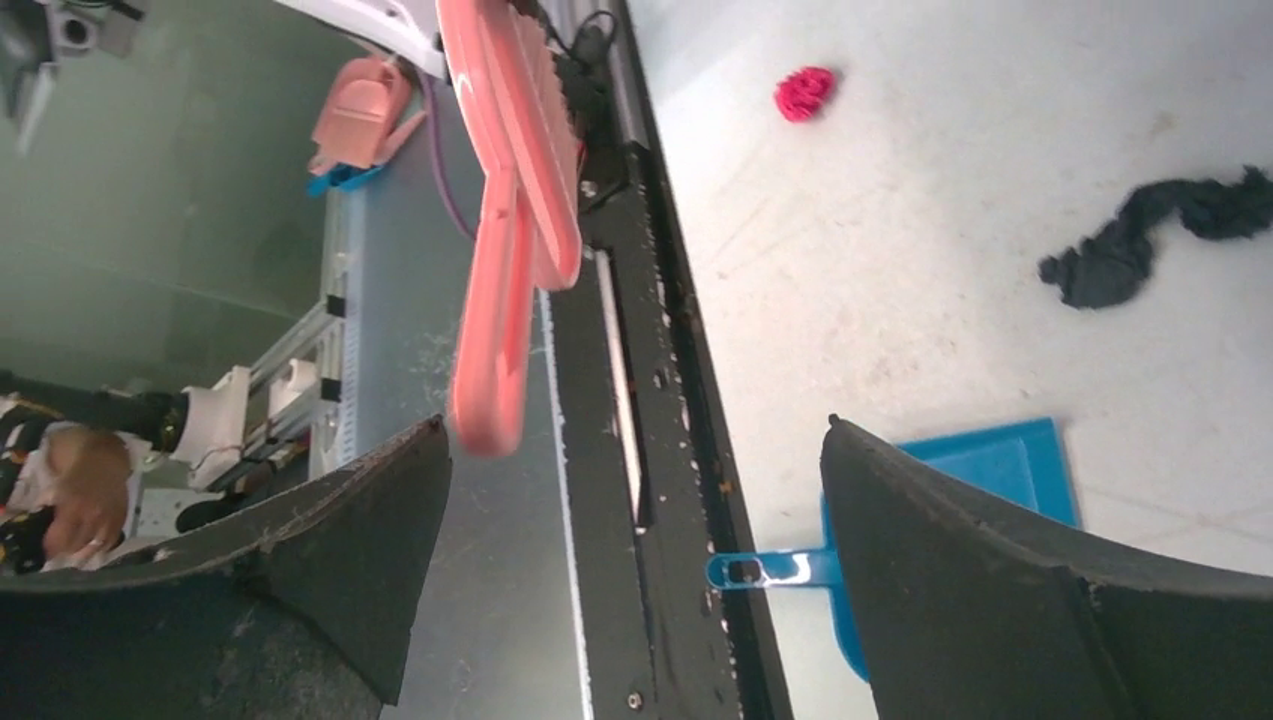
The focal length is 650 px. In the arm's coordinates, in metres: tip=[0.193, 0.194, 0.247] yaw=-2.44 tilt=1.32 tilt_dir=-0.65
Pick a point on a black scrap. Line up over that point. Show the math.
Black scrap: pixel (1098, 273)
Where the gripper would land: (947, 518)
Gap right in the picture ≈ 0.085 m
Gap up in the picture ≈ 0.102 m
Picture right, in the arm's axes = (cos(yaw), sin(yaw)) = (cos(-2.44), sin(-2.44)) = (-0.764, -0.645)
Picture up, in the arm's axes = (-sin(yaw), cos(yaw)) = (0.645, -0.764)
Move = gap right * picture right + gap up * picture up = 0.085 * (-0.764, -0.645) + 0.102 * (0.645, -0.764) = (0.001, -0.133) m
Target = tip + move = (0.193, 0.194) + (0.001, -0.133) = (0.194, 0.061) m
Distance to move = sqrt(0.001^2 + (-0.133)^2) = 0.133 m
Lined up before moving (within 0.02 m)? 0.133 >= 0.02, so no
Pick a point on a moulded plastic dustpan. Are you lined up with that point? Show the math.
Moulded plastic dustpan: pixel (1005, 458)
Where the gripper would land: (947, 518)
Gap right in the picture ≈ 0.031 m
Gap up in the picture ≈ 0.026 m
Picture right, in the arm's axes = (cos(yaw), sin(yaw)) = (cos(-2.44), sin(-2.44)) = (-0.764, -0.645)
Picture up, in the arm's axes = (-sin(yaw), cos(yaw)) = (0.645, -0.764)
Move = gap right * picture right + gap up * picture up = 0.031 * (-0.764, -0.645) + 0.026 * (0.645, -0.764) = (-0.007, -0.040) m
Target = tip + move = (0.193, 0.194) + (-0.007, -0.040) = (0.186, 0.154) m
Distance to move = sqrt((-0.007)^2 + (-0.040)^2) = 0.041 m
Lined up (within 0.02 m)? 0.041 >= 0.02, so no
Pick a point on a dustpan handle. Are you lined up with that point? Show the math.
Dustpan handle: pixel (793, 569)
Where the gripper would land: (947, 518)
Gap right in the picture ≈ -0.082 m
Gap up in the picture ≈ -0.022 m
Picture right, in the arm's axes = (cos(yaw), sin(yaw)) = (cos(-2.44), sin(-2.44)) = (-0.764, -0.645)
Picture up, in the arm's axes = (-sin(yaw), cos(yaw)) = (0.645, -0.764)
Move = gap right * picture right + gap up * picture up = -0.082 * (-0.764, -0.645) + (-0.022) * (0.645, -0.764) = (0.048, 0.070) m
Target = tip + move = (0.193, 0.194) + (0.048, 0.070) = (0.241, 0.264) m
Distance to move = sqrt(0.048^2 + 0.070^2) = 0.085 m
Lined up (within 0.02 m)? 0.085 >= 0.02, so no
